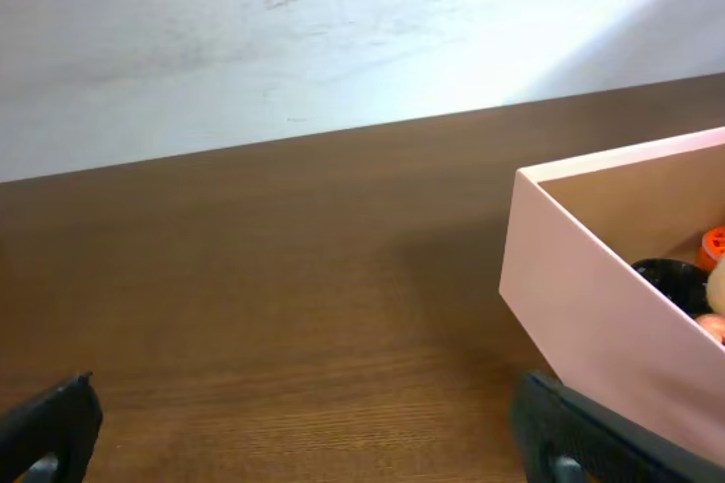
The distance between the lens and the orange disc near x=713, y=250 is 29.2 centimeters.
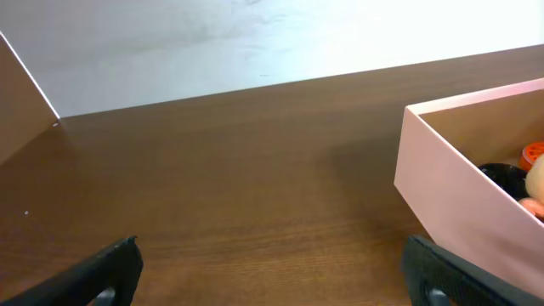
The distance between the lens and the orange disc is 29.6 centimeters.
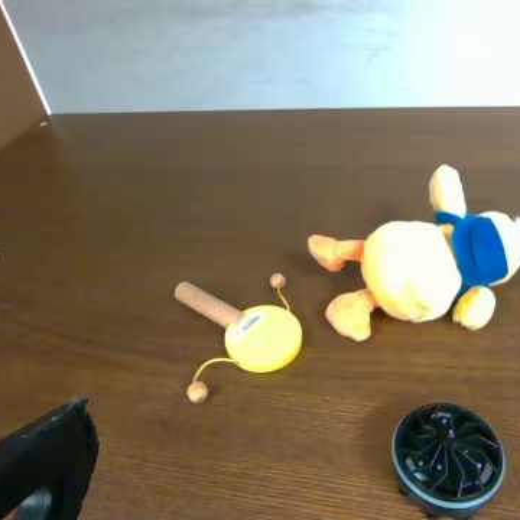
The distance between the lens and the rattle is 30.8 centimeters.
